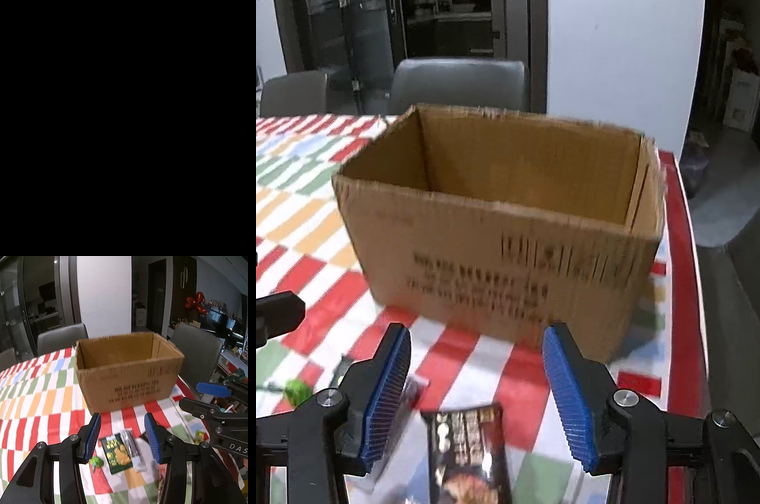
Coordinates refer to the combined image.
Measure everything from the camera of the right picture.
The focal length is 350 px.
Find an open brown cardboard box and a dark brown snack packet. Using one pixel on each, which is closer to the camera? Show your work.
Open brown cardboard box: at (500, 255), depth ≈ 22.3 cm
Dark brown snack packet: at (471, 476), depth ≈ 19.7 cm
Depths: 19.7 < 22.3
Answer: dark brown snack packet
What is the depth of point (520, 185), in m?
0.36
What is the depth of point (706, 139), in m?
2.35
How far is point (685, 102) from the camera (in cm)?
110.9
